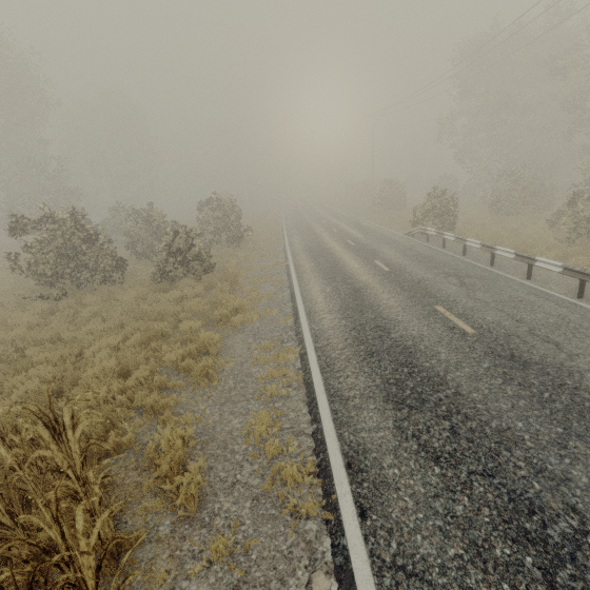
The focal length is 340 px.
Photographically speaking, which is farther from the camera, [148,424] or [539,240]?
[539,240]

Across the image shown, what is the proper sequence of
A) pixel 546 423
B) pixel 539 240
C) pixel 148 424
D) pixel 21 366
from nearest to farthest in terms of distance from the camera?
pixel 546 423
pixel 148 424
pixel 21 366
pixel 539 240

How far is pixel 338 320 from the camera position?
29.4 feet

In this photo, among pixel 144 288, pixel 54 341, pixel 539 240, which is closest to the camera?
pixel 54 341

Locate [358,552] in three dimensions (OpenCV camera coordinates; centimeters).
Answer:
(65, 262, 343)

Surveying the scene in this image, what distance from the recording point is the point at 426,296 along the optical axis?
9866mm

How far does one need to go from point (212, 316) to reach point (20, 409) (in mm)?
6848

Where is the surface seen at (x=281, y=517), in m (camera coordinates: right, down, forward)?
(-0.15, 2.66, 4.04)

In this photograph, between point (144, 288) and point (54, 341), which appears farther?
point (144, 288)

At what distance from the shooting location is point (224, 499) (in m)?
4.36

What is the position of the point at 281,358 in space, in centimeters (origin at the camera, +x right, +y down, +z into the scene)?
(-28, 142, 755)

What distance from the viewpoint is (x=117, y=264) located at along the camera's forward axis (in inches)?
603

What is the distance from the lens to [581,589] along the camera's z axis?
2856 millimetres

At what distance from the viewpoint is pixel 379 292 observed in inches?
419

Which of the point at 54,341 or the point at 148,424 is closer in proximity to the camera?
the point at 148,424

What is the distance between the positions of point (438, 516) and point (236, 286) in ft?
36.3

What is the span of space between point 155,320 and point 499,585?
32.9 ft

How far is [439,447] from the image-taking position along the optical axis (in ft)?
14.8

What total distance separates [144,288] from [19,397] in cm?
734

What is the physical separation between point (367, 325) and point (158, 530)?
5.96m
